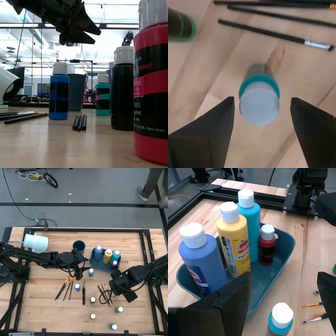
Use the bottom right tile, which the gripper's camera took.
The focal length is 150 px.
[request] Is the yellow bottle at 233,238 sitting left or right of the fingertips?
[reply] I'm going with left.
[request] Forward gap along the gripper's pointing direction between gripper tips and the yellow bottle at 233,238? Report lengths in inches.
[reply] Looks like 5.5 inches.
